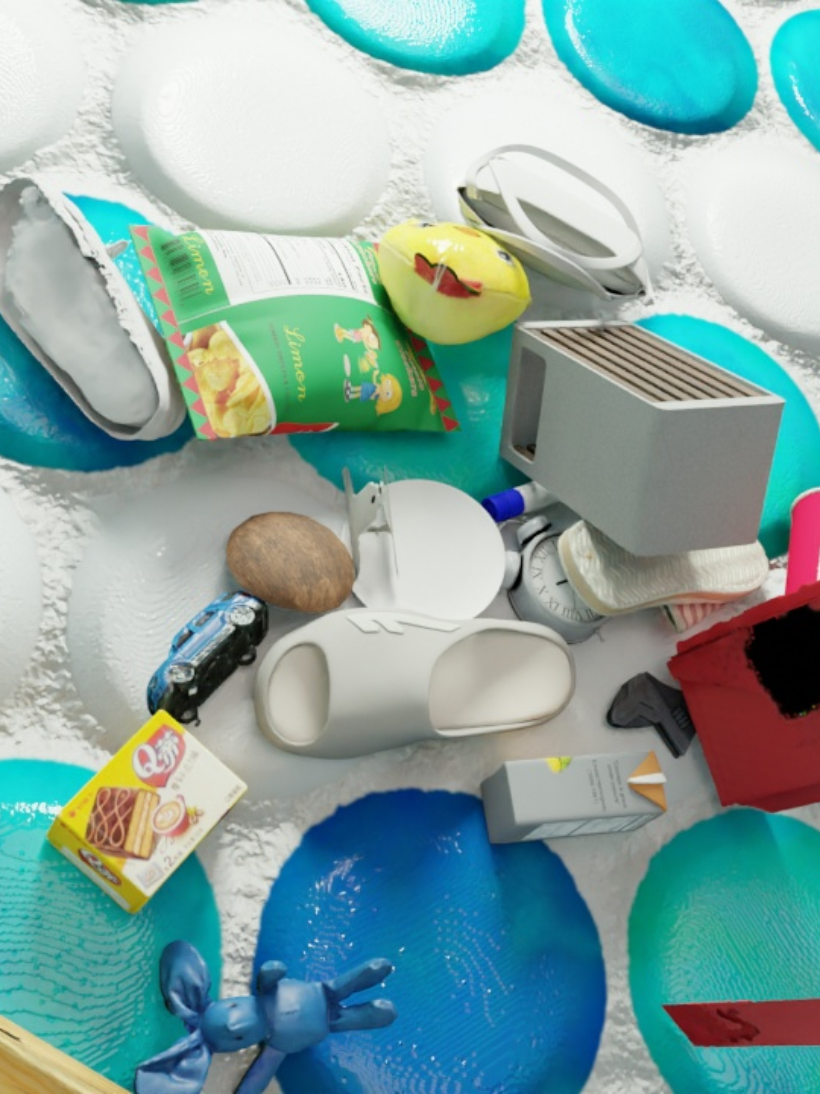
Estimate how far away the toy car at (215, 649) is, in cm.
101.4
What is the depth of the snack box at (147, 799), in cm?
94.7
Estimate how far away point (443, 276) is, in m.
1.146
